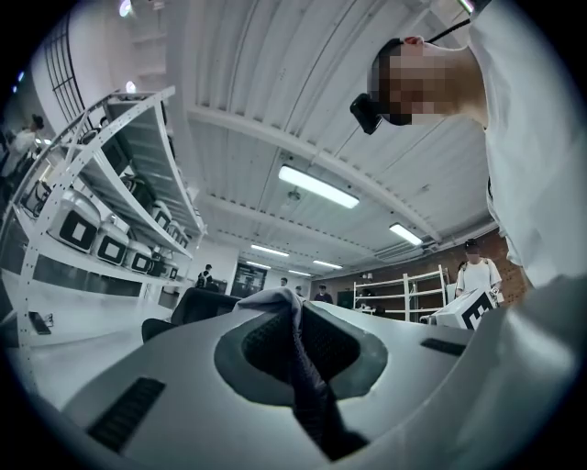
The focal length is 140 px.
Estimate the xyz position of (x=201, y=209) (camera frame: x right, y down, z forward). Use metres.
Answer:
(-2.441, -0.623, 3.222)

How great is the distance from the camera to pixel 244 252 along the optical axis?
183.13 inches

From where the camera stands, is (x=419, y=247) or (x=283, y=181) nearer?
(x=283, y=181)

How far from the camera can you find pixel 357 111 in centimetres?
25.6

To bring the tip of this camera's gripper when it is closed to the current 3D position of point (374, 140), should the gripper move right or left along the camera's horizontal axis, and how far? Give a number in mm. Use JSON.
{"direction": "right", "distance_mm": 946}

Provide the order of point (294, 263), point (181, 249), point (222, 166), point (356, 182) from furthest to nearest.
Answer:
point (294, 263), point (222, 166), point (356, 182), point (181, 249)

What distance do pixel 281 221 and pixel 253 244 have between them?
1400 mm

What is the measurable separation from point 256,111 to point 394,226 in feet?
8.98

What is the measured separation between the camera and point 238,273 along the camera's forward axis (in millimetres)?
4460

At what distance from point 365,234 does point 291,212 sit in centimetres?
194.6

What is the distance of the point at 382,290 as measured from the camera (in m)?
3.90

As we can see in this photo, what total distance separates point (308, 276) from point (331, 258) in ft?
3.55

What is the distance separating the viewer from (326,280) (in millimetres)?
5051

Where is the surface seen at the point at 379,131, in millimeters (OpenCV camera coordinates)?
(961, -1155, 1219)

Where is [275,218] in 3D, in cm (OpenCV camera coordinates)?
(-44.0, -36.3, 321.8)

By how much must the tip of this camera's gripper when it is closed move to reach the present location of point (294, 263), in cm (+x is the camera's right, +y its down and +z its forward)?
(0.8, 100.8, 464.6)

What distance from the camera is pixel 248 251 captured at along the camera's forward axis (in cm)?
462.2

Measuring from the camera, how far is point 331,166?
1592mm

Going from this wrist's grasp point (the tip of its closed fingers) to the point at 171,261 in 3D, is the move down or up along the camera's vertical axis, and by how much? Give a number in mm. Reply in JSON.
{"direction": "down", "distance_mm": 308}

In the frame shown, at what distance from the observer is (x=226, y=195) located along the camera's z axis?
2768mm

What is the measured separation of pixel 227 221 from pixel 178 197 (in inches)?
103.07

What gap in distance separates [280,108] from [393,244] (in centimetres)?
412.8

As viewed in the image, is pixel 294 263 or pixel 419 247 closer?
pixel 419 247

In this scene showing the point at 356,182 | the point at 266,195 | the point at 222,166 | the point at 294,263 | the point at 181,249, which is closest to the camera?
the point at 181,249

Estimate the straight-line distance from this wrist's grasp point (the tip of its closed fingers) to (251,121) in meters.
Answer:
1.87

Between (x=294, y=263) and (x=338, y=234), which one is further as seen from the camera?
(x=294, y=263)

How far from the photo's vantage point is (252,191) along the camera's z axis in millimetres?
2533
